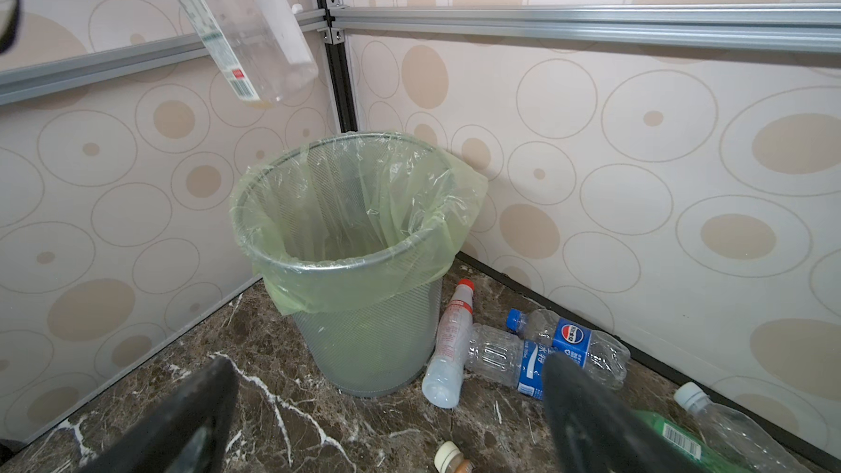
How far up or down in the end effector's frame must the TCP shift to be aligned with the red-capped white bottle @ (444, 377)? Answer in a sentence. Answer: For the arm to point straight at the red-capped white bottle @ (444, 377), its up/down shift in gripper coordinates is 303 mm down.
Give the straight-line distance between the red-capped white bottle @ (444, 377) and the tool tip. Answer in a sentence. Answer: From the fingertips, the distance to the red-capped white bottle @ (444, 377) comes to 373 mm.
